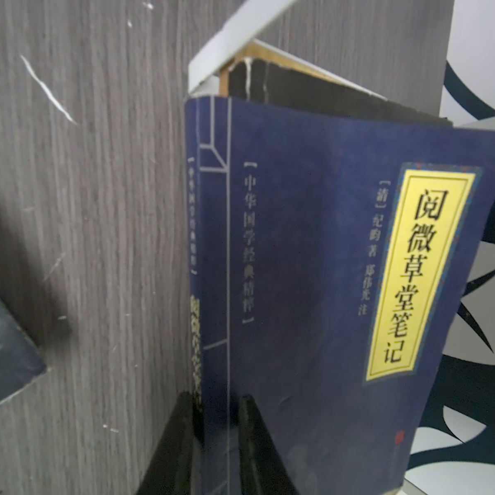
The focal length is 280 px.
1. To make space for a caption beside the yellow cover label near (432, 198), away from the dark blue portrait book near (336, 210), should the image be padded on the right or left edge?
right
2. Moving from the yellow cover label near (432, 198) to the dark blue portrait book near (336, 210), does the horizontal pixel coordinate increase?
no
